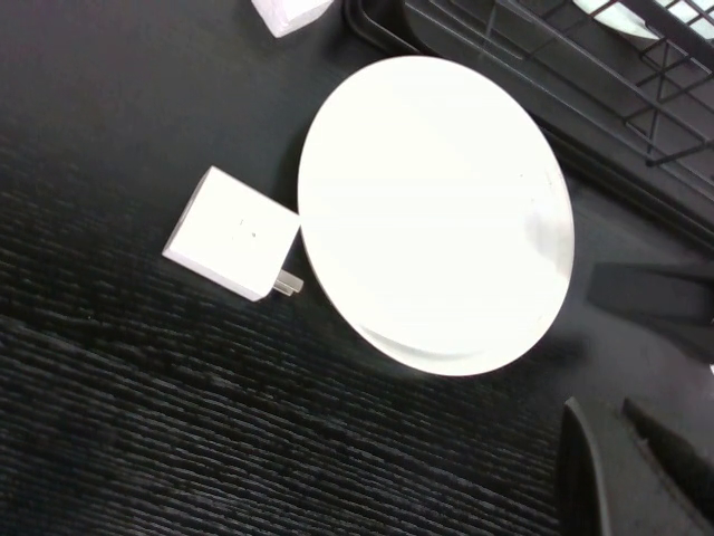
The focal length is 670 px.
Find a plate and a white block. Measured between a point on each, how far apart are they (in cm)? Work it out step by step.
Plate: at (435, 201), depth ≈ 42.2 cm
White block: at (234, 235), depth ≈ 33.4 cm
Offset in the image plane ≈ 11.4 cm
Depth offset = 42.2 - 33.4 = 8.8 cm
Distance = sqrt(offset in the image plane^2 + depth offset^2) = sqrt(11.4^2 + 8.8^2) = 14.4 cm
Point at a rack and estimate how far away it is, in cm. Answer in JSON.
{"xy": [620, 103], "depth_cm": 48.9}
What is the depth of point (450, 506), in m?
0.39
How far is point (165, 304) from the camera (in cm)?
34.0
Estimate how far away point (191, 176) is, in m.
0.36
